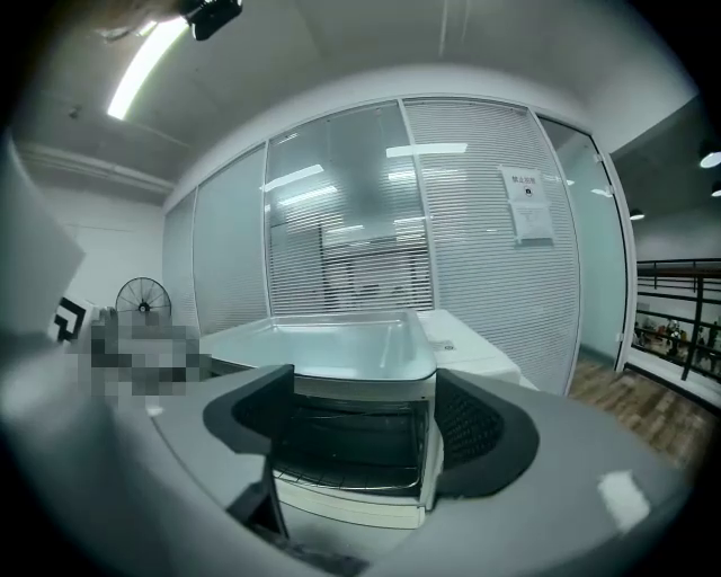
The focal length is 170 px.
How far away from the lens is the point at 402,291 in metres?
0.894

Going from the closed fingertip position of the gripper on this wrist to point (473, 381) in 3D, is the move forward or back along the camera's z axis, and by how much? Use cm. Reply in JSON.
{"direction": "back", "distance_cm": 4.9}

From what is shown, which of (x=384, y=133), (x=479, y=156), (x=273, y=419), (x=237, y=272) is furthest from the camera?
(x=237, y=272)

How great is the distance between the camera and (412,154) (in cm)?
82.8

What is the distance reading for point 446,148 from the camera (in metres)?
0.779

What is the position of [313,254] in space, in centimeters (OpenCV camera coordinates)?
(-30.0, -19.0, 100.1)

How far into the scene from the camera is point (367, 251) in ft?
3.040

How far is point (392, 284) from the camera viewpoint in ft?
2.968

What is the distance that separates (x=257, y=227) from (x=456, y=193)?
51.38 inches

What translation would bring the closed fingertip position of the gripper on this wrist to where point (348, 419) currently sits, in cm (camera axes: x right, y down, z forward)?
(-2.6, 25.9, 22.6)

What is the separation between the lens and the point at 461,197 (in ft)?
2.582

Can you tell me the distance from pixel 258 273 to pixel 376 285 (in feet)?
2.736

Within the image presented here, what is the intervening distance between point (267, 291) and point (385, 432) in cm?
108.3

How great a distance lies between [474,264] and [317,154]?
119.2 cm

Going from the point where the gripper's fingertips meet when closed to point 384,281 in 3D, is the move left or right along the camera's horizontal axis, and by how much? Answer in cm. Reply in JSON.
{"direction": "right", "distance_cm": 12.4}

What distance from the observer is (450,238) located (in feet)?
2.675

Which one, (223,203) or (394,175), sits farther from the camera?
(223,203)

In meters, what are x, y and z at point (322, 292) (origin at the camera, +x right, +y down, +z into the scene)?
(-0.243, 0.043, 1.003)

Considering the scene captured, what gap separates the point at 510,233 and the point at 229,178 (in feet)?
7.021

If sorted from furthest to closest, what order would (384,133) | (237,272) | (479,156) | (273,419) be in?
(237,272) → (384,133) → (479,156) → (273,419)

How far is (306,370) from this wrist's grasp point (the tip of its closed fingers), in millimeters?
65

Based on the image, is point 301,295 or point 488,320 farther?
point 301,295

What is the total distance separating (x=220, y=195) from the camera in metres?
1.150

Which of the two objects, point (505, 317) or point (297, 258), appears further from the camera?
point (297, 258)

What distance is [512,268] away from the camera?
0.745 meters

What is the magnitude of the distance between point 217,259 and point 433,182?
5.561ft

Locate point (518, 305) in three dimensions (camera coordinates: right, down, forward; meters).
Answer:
(0.862, 0.114, 0.741)
